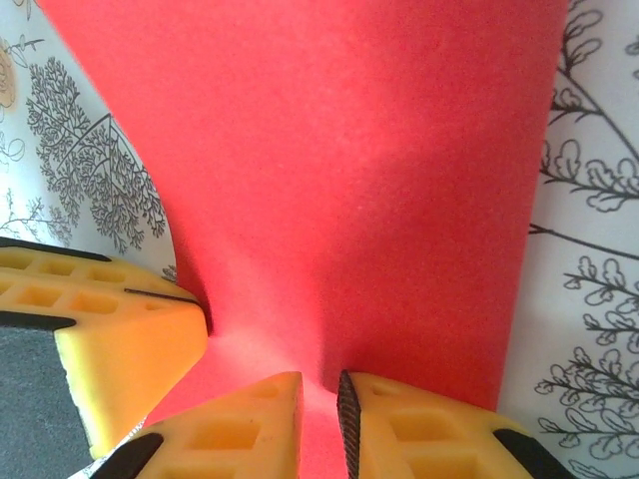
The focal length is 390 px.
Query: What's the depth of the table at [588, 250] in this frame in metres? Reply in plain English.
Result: Along the camera's viewing axis, the table at [588, 250] is 0.057 metres out.
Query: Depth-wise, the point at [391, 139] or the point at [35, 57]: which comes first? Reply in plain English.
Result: For the point at [391, 139] versus the point at [35, 57], closer to the camera is the point at [391, 139].
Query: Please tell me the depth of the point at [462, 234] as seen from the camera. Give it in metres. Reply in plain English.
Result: The distance between the lens and the point at [462, 234] is 0.066 metres.
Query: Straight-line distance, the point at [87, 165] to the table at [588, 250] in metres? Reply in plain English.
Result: The distance from the point at [87, 165] to the table at [588, 250] is 0.147 metres.
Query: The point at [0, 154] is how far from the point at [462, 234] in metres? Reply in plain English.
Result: A straight line from the point at [462, 234] to the point at [0, 154] would be 0.209 metres long.
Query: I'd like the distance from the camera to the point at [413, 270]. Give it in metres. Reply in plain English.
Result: Relative to the camera, the point at [413, 270] sits at a depth of 0.074 metres.
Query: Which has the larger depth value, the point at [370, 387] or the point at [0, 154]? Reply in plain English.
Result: Of the point at [370, 387] and the point at [0, 154], the more distant from the viewpoint is the point at [0, 154].
